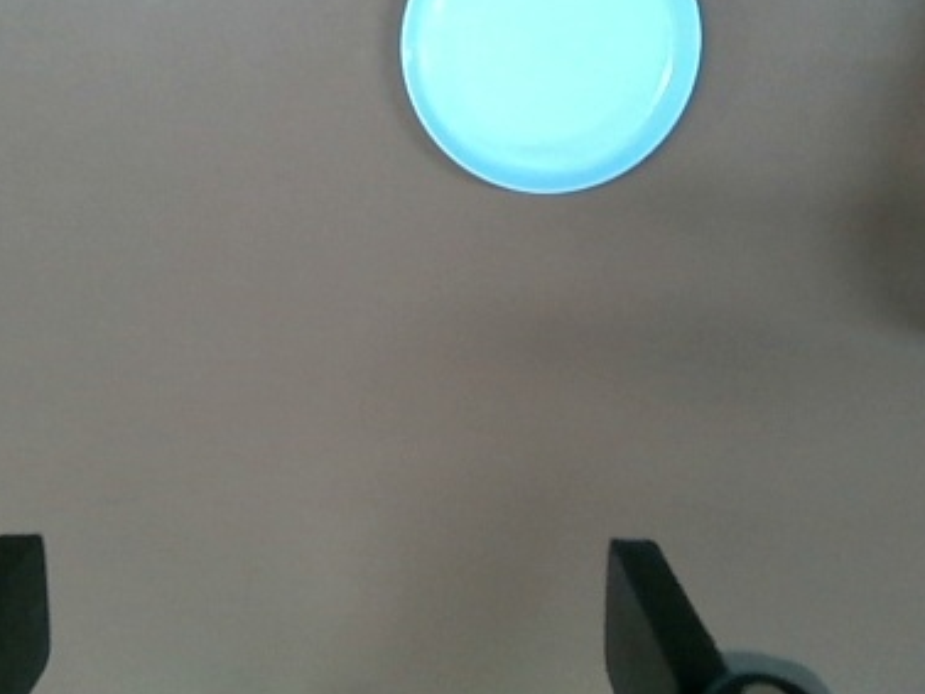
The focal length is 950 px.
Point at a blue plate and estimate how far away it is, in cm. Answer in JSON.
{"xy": [550, 38], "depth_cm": 60.5}
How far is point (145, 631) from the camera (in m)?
0.716
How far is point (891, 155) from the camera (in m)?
0.613
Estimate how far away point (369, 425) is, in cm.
67.1
